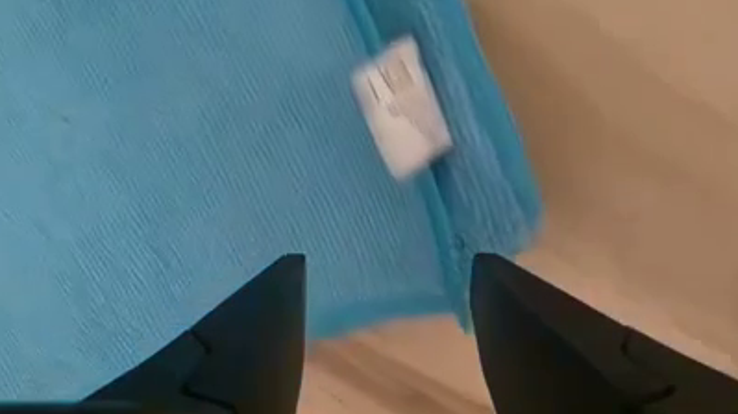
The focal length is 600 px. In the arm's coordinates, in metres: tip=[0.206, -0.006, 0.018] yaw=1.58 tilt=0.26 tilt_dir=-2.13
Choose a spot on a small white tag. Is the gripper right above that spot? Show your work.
Small white tag: at (398, 109)
Spot straight below the gripper: (422, 219)
Gap right in the picture ≈ -0.006 m
Gap up in the picture ≈ 0.026 m
Picture right, in the arm's axes = (cos(yaw), sin(yaw)) = (cos(1.58), sin(1.58)) = (-0.009, 1.000)
Picture up, in the arm's axes = (-sin(yaw), cos(yaw)) = (-1.000, -0.009)
Move = gap right × picture right + gap up × picture up = -0.006 × (-0.009, 1.000) + 0.026 × (-1.000, -0.009) = (-0.026, -0.006) m
New position = tip + move = (0.206, -0.006) + (-0.026, -0.006) = (0.180, -0.012) m
Distance to move = √((-0.026)² + (-0.006)²) = 0.027 m
Lined up (within 0.02 m)? 0.027 ≥ 0.02, so no
